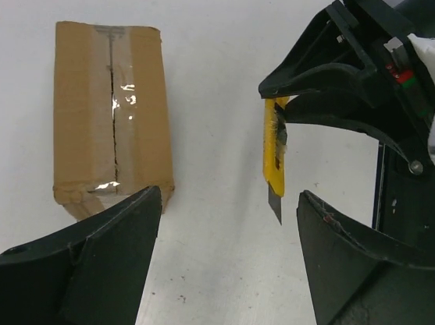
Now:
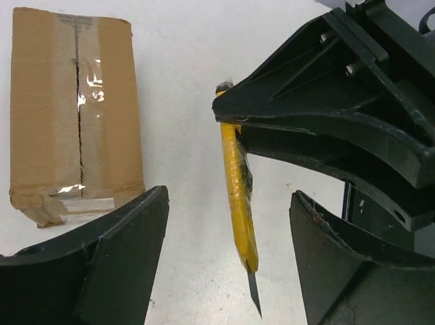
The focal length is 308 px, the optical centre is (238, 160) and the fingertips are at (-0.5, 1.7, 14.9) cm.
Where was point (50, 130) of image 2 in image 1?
[88, 131]
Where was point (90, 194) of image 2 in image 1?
[123, 191]
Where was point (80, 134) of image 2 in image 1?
[114, 135]
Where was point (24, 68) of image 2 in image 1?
[65, 76]
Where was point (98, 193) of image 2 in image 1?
[131, 190]
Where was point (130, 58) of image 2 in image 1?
[159, 63]
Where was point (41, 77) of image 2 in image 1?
[80, 83]
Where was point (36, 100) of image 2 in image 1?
[75, 105]
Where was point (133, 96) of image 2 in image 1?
[162, 98]
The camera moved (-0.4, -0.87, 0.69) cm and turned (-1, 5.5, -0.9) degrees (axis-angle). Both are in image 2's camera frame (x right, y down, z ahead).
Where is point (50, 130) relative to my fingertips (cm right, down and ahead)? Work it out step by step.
Match in image 1: (88, 131)
Lens distortion: small
Without the rotation = (88, 131) rotated by (1, -5.5, 0.9) degrees = (50, 121)
Shift in y = 121 − 130 = -9 px, too small to triangulate
Depth by eye ≈ 28.1 cm
Right of the camera ≈ -17.3 cm
Down from the camera ≈ -2.8 cm
Offset = (right, down, depth) − fingertips = (-17.3, -2.8, 28.1) − (-0.5, 1.7, 14.9) = (-16.8, -4.5, 13.2) cm
If I closed now, would that point be between the fingertips? no
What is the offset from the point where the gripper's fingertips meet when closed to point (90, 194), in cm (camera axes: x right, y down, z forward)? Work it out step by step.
Match in image 1: (123, 191)
Lens distortion: small
Without the rotation = (123, 191) rotated by (1, -5.5, 0.9) degrees = (88, 185)
Shift in y = 185 − 194 = -9 px, too small to triangulate
Depth by eye ≈ 27.9 cm
Right of the camera = (x − centre x) × depth / focal length = (90 − 238) × 27.9 / 308 = -13.4 cm
Down from the camera = (y − centre y) × depth / focal length = (194 − 160) × 27.9 / 308 = 3.1 cm
Offset = (right, down, depth) − fingertips = (-13.4, 3.1, 27.9) − (-0.5, 1.7, 14.9) = (-12.9, 1.4, 13.0) cm
If I closed now, would that point be between the fingertips? no
